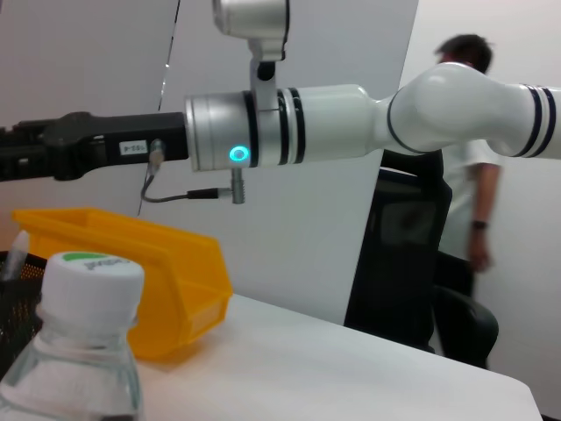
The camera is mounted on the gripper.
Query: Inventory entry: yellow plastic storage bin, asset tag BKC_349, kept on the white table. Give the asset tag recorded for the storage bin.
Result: BKC_349
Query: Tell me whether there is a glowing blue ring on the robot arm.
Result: Yes, there is.
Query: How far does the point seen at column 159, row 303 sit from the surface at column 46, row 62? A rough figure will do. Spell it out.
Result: thirty-two centimetres
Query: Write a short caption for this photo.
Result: A white robot arm reaches across a table as a person stands in the background.
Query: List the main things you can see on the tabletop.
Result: clear bottle, yellow bin, black mesh basket
